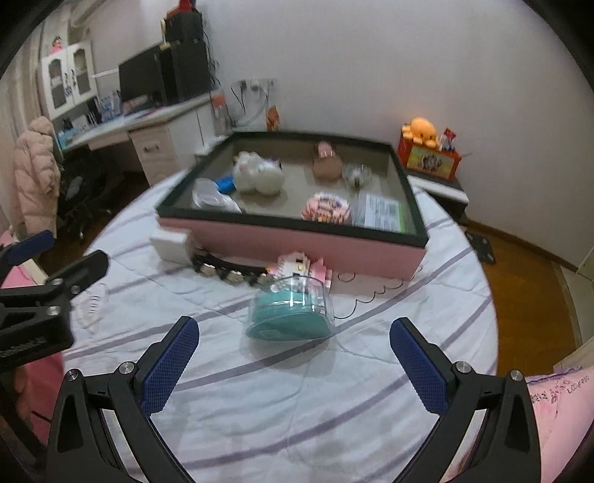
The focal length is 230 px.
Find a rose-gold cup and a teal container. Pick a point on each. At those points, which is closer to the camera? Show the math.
Rose-gold cup: pixel (327, 162), depth ≈ 31.1 cm
Teal container: pixel (291, 316), depth ≈ 14.9 cm
Compare the depths: 14.9 < 31.1
Answer: teal container
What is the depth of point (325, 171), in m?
0.318
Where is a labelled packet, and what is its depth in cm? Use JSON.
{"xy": [382, 212], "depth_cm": 23.1}
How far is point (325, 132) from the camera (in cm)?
119.4
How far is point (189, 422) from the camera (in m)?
0.126
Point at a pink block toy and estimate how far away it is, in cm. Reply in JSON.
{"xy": [299, 266], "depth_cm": 20.0}
